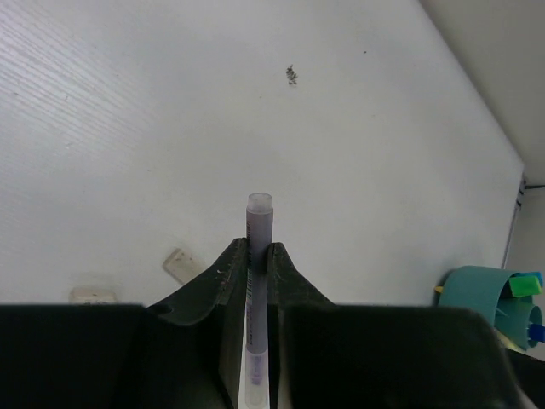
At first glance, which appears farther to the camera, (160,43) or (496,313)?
(496,313)

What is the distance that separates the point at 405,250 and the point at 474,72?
1.154ft

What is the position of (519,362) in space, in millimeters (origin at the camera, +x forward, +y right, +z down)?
(237, 181, 110)

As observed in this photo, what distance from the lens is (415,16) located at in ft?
1.612

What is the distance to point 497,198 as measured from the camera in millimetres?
659

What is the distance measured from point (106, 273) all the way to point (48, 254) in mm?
43

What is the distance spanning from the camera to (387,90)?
45.8cm

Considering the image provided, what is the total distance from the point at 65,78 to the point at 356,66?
0.327 meters

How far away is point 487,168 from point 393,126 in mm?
297

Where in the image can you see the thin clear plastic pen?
(259,223)

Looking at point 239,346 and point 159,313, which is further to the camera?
point 239,346

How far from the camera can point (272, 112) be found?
350 millimetres

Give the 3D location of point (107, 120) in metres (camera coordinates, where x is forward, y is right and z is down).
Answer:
(0.261, -0.128, -0.070)

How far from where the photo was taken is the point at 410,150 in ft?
1.607

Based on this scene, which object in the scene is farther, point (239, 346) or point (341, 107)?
point (341, 107)

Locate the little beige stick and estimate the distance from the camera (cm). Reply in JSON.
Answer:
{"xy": [179, 265], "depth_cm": 28.6}

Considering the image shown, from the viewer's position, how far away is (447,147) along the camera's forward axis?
548 millimetres

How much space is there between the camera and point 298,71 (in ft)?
1.211

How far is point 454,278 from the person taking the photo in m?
0.520
